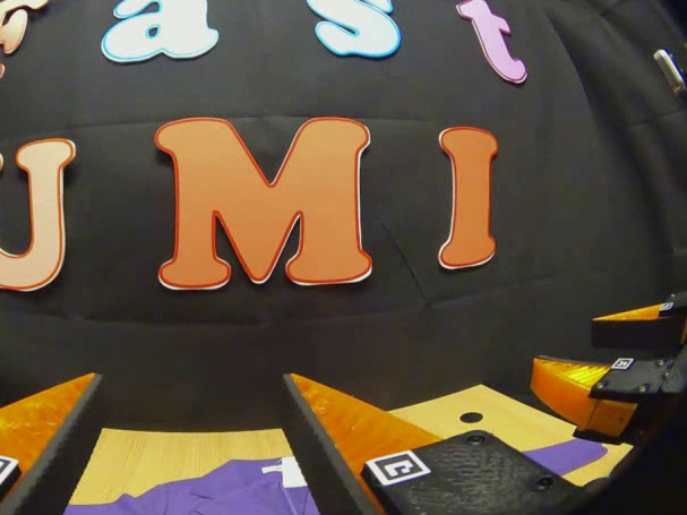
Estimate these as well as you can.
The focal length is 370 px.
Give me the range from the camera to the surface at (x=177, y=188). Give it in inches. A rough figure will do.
About 23 inches.
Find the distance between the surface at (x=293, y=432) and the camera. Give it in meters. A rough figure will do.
About 0.13 meters.
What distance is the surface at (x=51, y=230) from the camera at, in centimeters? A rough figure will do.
About 50 centimeters.
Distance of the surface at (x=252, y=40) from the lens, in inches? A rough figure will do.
About 23 inches.
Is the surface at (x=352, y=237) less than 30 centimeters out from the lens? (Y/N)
N.
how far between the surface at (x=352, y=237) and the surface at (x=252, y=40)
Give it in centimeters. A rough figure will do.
About 48 centimeters.
